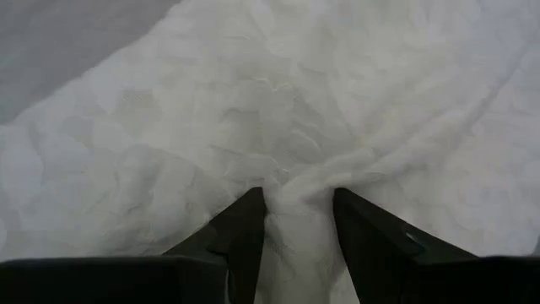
(1) I want to know the distance between the gripper fingertips and the white cloth at column 300, row 97. (Unit: millimeters) Leave out the unit.
Solution: 45
